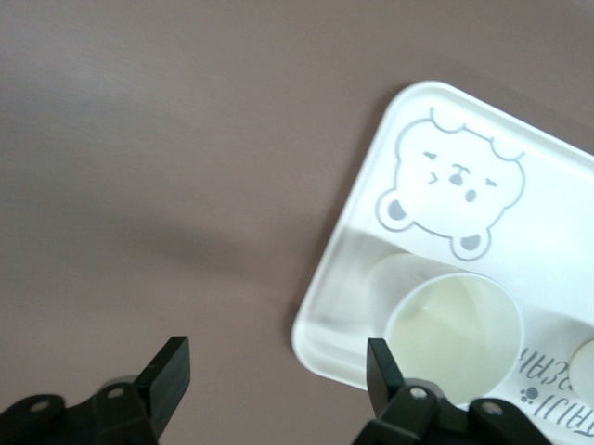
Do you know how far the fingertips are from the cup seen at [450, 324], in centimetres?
16.0 centimeters

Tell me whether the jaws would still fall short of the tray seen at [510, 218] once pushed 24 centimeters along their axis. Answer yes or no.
No

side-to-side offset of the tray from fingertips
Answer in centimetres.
16.6 centimeters right

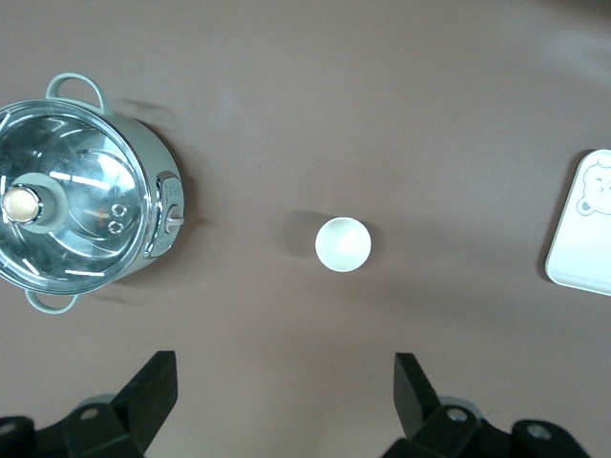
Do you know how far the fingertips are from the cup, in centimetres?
35.8 centimeters

